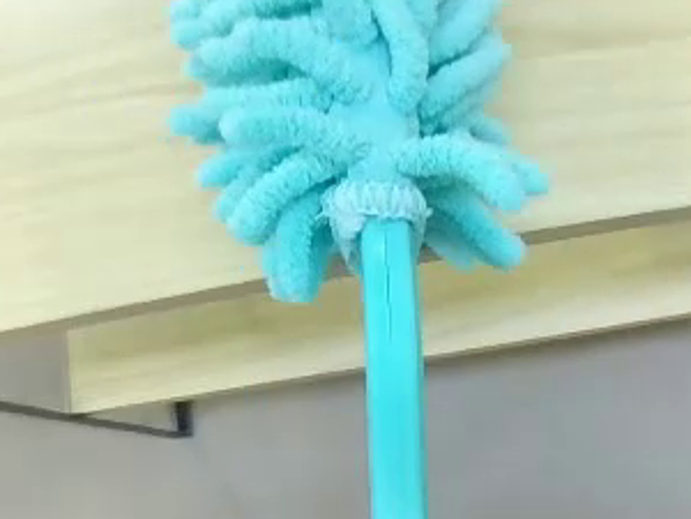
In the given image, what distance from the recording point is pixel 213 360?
0.424 m

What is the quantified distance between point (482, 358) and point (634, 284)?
0.608 feet

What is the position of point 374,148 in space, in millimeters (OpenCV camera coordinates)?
(5, -20, 147)

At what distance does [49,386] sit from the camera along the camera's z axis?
0.621 m

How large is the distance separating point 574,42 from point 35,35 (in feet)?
0.584

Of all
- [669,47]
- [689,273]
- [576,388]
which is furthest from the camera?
[576,388]

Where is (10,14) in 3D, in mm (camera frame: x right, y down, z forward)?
(-120, -91, 281)

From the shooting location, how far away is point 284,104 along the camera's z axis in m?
0.151

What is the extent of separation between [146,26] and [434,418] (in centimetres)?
35.5

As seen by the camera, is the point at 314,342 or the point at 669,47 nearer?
the point at 669,47

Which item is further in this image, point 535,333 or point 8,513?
point 8,513

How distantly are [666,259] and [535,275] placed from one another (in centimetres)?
6.2

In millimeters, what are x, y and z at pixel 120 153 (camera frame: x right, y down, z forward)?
(-69, -34, 253)

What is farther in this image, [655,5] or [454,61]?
[655,5]

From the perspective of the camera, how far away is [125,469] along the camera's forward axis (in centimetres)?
59.0

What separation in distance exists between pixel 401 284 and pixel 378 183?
0.018 m

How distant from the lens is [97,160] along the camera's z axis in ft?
0.836

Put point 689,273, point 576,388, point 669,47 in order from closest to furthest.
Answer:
point 669,47
point 689,273
point 576,388

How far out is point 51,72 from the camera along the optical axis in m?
0.268

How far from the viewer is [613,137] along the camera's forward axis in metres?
0.222

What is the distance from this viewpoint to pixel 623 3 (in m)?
0.231

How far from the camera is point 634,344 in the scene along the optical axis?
0.520 metres

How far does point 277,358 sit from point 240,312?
0.031 meters
